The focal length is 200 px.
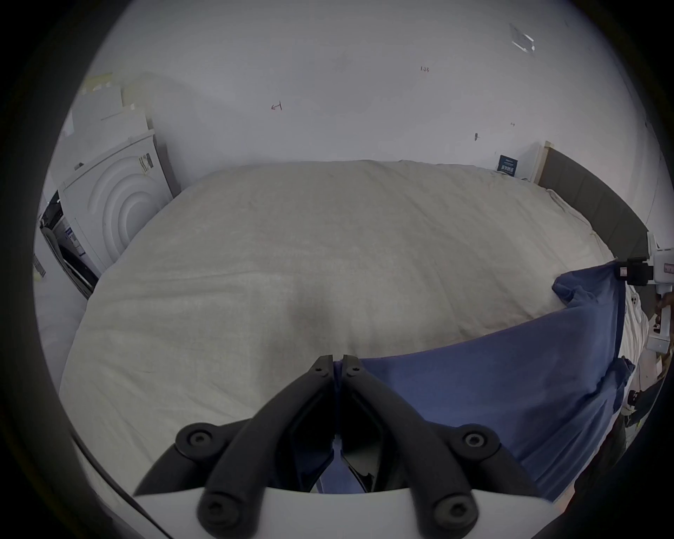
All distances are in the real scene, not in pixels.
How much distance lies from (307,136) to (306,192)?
0.458m

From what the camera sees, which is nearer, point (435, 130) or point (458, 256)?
point (458, 256)

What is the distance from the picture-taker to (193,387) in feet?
0.570

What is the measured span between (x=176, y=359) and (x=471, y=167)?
127.3cm

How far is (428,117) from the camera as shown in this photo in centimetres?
67.9

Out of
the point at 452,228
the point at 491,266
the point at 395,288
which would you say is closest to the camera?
the point at 395,288

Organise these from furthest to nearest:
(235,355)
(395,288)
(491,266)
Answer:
(491,266)
(395,288)
(235,355)

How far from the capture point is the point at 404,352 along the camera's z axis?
0.699ft

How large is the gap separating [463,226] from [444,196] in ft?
0.513

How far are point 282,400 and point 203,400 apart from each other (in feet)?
0.647

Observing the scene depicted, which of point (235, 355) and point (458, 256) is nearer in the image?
point (235, 355)

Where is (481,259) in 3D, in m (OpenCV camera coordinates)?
(0.275, -0.021, 0.315)

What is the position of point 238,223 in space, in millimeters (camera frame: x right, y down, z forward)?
(-221, -106, 406)

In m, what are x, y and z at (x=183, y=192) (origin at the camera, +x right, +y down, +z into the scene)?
(-0.634, -0.322, 0.620)

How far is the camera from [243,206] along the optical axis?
466 mm

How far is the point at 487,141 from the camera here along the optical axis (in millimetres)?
730

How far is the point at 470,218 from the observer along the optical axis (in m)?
0.416

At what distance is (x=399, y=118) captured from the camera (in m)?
0.695

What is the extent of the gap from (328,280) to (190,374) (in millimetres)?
232

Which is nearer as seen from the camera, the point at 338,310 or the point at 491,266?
the point at 338,310

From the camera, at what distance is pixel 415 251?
0.330 meters

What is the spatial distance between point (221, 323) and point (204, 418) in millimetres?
129

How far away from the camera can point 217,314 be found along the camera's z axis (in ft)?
0.810
